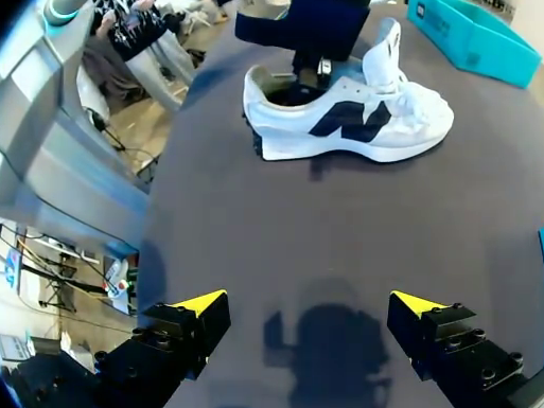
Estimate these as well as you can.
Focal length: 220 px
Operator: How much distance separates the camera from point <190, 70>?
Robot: 143.2 centimetres
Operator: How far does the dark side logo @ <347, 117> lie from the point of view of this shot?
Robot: 22.6 centimetres
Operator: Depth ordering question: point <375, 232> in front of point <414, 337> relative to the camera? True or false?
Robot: false
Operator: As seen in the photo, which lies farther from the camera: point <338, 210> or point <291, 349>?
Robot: point <338, 210>
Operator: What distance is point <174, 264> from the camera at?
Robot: 28.6 centimetres
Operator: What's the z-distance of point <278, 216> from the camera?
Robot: 27.4 centimetres
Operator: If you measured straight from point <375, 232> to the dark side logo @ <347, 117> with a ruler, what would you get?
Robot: 13.7 centimetres
